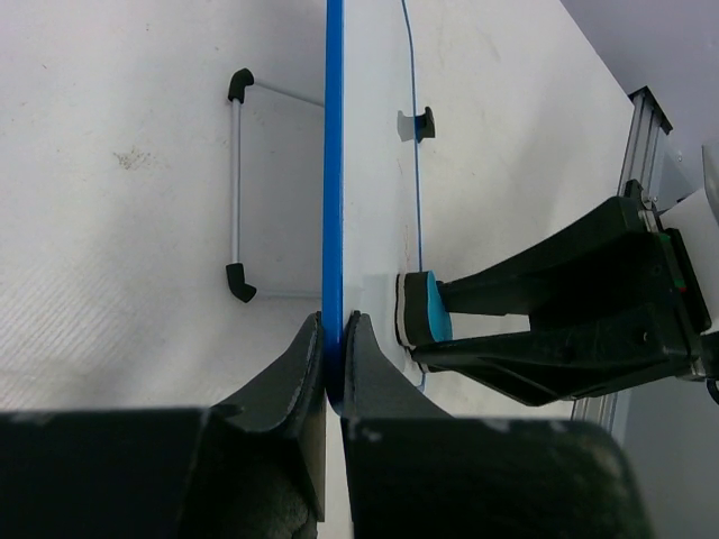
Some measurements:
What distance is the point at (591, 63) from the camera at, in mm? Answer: roughly 648 millimeters
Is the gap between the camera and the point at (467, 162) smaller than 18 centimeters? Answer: nope
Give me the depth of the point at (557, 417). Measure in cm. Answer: roughly 42.8 centimeters
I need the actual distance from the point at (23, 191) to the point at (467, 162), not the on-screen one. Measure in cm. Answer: roughly 35.7 centimeters
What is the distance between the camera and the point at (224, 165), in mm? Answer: roughly 291 millimeters
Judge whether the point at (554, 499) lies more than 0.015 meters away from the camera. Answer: yep
